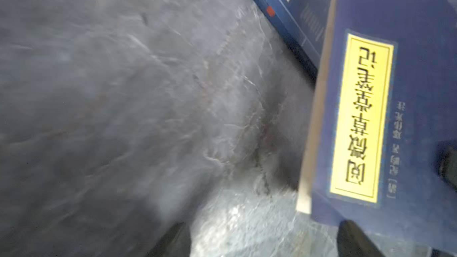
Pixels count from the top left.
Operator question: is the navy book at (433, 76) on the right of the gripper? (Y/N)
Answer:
Y.
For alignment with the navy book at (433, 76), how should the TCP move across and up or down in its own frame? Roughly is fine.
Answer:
11 cm to the right and 4 cm up.
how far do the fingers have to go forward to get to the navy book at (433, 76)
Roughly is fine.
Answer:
Approximately 7 cm.
